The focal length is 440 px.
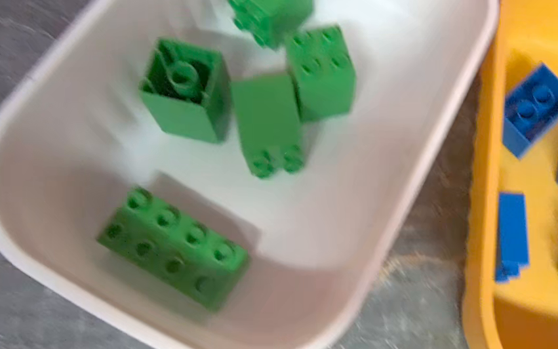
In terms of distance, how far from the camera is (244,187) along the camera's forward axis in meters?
0.266

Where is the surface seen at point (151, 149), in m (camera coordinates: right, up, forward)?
(-0.066, 0.011, 0.278)

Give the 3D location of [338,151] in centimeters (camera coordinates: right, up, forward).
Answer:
(3.8, 1.3, 26.9)

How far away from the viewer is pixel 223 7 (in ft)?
0.982

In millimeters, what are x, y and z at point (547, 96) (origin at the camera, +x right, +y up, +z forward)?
(168, 47, 251)

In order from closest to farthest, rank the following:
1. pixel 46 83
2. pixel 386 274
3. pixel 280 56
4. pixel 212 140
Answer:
pixel 46 83, pixel 386 274, pixel 212 140, pixel 280 56

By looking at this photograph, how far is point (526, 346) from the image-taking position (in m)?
0.219

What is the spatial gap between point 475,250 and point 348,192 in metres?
0.085

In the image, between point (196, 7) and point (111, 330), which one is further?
point (196, 7)

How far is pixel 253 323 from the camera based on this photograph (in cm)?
23.8

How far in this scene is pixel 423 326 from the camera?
0.761 feet

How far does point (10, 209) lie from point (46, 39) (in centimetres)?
13.5

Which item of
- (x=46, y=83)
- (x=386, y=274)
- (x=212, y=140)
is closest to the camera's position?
(x=46, y=83)

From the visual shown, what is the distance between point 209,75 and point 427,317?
0.171 m

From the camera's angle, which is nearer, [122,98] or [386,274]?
[386,274]

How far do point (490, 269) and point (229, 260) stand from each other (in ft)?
0.412

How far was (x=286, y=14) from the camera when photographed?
278 millimetres

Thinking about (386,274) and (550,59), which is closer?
(386,274)

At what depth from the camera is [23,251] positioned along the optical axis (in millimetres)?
196

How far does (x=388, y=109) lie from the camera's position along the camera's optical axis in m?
0.275

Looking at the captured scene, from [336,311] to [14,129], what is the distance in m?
0.149

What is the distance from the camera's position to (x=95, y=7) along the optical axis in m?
0.233

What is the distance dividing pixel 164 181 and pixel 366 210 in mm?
112
